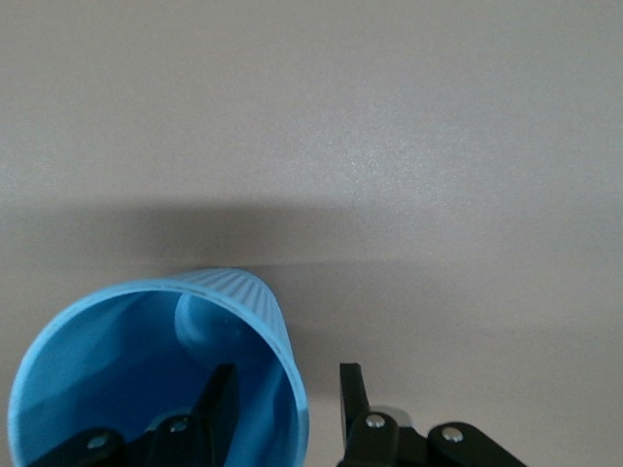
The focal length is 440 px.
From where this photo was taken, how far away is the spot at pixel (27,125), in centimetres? Approximately 21.0 cm.
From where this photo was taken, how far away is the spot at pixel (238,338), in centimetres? Approximately 22.3 cm.
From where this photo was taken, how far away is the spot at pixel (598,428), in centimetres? Approximately 22.9 cm.
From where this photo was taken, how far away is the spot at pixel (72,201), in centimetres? Approximately 21.4 cm.
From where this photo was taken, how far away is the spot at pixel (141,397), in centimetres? Approximately 18.1 cm.
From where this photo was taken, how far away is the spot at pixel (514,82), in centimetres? Approximately 21.2 cm.
